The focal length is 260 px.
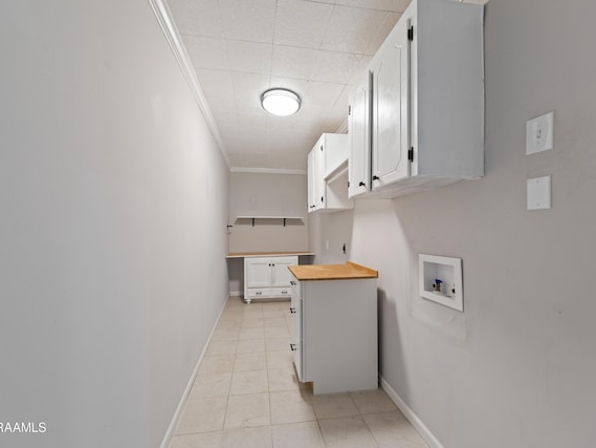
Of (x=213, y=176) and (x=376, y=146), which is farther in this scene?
(x=213, y=176)

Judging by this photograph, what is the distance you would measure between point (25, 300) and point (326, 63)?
2123 millimetres

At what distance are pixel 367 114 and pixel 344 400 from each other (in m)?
2.03

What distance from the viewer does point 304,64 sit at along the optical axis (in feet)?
6.38

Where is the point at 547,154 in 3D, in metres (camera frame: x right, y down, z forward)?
(0.90, -0.25, 0.97)

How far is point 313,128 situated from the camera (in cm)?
316

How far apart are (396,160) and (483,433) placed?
4.36ft

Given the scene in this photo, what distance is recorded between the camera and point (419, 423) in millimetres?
1629

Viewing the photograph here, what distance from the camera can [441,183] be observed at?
1360 millimetres

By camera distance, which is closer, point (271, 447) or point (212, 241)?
point (271, 447)

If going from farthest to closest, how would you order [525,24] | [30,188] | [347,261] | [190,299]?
[347,261] → [190,299] → [525,24] → [30,188]

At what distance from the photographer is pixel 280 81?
216 cm

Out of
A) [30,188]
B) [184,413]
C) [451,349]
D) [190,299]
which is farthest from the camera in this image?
[190,299]

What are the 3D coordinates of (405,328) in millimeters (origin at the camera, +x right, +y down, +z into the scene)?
(746, 728, 1811)

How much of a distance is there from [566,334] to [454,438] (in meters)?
0.87

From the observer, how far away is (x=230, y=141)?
3.56 meters

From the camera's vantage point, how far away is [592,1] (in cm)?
84

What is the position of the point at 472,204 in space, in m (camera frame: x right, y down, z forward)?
(0.84, -0.10, 1.26)

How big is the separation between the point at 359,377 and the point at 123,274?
73.9 inches

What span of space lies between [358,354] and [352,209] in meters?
1.41

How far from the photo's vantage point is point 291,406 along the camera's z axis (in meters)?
1.85

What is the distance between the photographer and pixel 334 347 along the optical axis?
2022 mm

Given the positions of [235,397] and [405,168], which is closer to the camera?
[405,168]
